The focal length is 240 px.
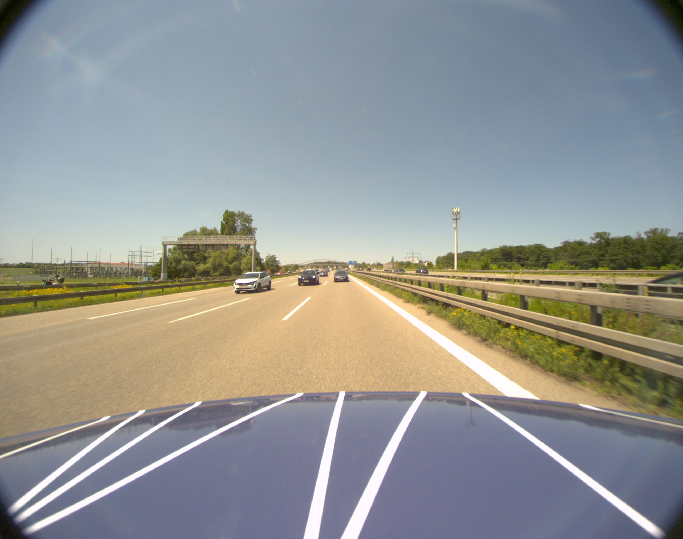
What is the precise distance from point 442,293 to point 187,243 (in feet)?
161

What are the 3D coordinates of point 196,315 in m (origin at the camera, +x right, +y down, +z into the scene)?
(-5.92, 1.76, 9.67)

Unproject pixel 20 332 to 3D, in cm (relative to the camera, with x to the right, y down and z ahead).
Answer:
(-1031, 194, 767)

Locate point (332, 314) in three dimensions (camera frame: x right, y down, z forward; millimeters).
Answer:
(-389, 1579, 9059)

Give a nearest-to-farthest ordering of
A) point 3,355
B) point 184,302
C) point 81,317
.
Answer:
1. point 3,355
2. point 81,317
3. point 184,302

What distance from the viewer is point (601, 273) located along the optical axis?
28.9 metres

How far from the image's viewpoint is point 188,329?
24.1 feet

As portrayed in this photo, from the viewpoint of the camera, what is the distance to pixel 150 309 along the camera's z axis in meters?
11.8

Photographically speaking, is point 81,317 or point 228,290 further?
point 228,290

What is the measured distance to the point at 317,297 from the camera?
14.6 meters

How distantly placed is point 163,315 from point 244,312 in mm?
3398

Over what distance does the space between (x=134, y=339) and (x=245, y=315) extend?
3.49 meters

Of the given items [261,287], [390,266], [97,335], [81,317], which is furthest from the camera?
[390,266]

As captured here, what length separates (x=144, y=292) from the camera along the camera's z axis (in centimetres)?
1809

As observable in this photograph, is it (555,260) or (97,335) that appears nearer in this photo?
(97,335)

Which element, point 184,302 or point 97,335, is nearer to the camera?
point 97,335

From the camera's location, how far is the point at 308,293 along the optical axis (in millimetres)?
17055

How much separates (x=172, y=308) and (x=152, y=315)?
1896mm

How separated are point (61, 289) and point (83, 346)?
752 inches

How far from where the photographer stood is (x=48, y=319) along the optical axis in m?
9.83

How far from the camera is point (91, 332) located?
736 centimetres

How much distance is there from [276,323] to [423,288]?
6646 millimetres

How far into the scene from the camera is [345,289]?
19.7m
